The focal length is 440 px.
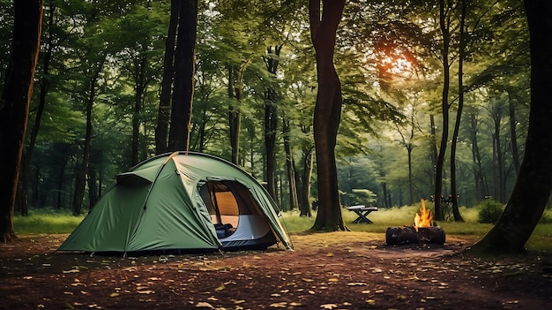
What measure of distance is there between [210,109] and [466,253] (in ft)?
57.9

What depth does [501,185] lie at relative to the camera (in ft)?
102

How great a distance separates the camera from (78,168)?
3391cm

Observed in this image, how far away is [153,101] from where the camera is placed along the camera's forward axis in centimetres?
2464

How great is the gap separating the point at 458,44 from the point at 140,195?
13.5m

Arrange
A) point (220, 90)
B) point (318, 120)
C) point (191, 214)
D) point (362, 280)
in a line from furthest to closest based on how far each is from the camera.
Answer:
point (220, 90), point (318, 120), point (191, 214), point (362, 280)

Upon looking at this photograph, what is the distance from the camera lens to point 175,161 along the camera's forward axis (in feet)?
29.0

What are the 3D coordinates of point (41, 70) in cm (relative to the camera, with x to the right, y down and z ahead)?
(-993, -358, 1844)

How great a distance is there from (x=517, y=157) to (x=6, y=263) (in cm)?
2673

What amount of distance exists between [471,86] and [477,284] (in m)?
14.2

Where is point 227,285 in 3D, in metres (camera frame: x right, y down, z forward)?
(-0.60, 1.60, 5.34)

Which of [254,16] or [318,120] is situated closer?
[318,120]

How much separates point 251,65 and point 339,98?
9.47 meters

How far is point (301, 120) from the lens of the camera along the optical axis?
22.2 metres

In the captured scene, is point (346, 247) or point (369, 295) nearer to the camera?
point (369, 295)

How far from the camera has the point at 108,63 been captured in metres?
22.1

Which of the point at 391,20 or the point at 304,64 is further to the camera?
the point at 304,64

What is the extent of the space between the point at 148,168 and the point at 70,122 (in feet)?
46.2

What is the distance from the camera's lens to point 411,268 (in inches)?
262

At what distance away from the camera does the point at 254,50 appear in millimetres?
19125

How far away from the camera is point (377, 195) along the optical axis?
61.6 meters

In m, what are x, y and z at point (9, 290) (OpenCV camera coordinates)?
(-2.89, 1.46, 4.73)

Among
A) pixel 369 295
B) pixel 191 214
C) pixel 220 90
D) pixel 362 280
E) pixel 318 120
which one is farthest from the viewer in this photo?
pixel 220 90
